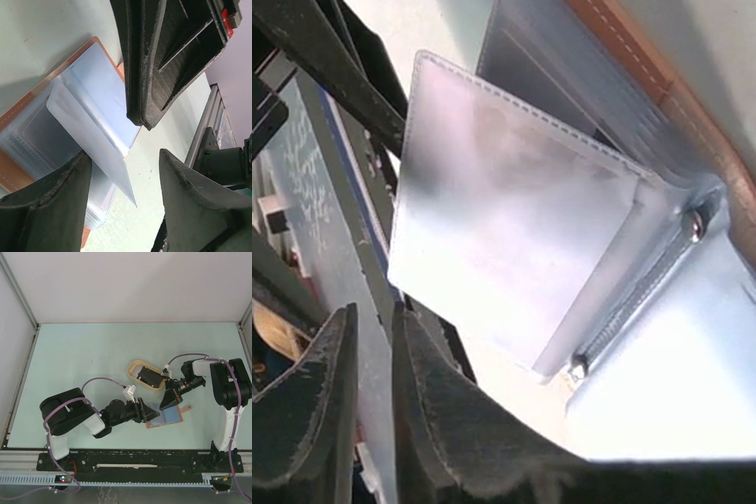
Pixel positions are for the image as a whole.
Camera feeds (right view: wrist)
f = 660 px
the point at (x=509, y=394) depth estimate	26.3cm.
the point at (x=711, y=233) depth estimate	12.5cm.
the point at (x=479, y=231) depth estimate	15.9cm.
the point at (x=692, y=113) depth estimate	12.7cm.
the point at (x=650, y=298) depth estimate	14.5cm.
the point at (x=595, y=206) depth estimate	13.7cm.
